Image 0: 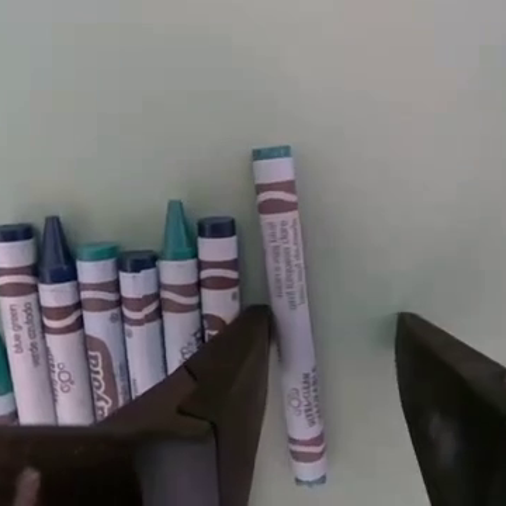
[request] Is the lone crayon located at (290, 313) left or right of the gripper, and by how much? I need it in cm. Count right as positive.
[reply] -1.0
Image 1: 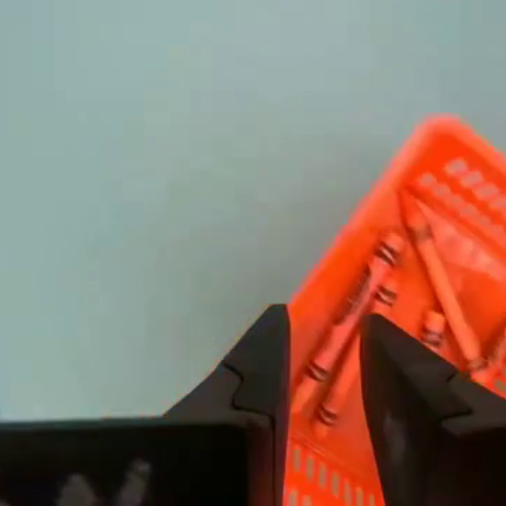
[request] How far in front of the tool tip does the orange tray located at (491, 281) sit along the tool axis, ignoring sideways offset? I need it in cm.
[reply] 8.5
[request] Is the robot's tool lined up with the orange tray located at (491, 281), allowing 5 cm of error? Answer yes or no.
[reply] no
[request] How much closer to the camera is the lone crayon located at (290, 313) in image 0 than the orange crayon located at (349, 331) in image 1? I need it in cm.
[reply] 9.2
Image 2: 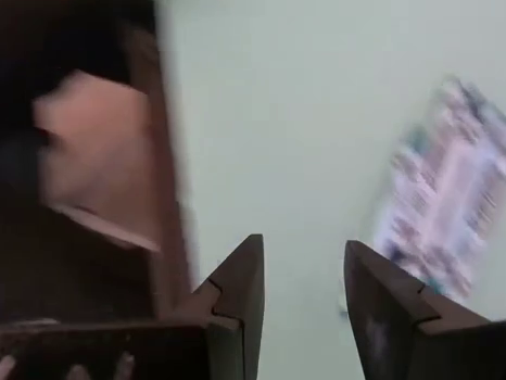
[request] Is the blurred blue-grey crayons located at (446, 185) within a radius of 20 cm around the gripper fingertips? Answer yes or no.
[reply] yes
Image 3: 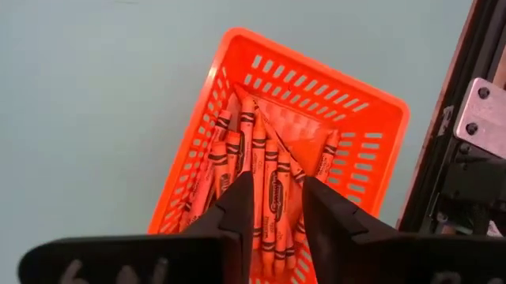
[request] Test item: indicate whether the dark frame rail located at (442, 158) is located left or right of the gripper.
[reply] right
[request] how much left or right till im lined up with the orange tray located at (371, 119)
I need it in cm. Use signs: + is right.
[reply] 6.3
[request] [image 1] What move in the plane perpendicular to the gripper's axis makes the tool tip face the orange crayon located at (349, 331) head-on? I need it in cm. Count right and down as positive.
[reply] (1.6, 4.3)
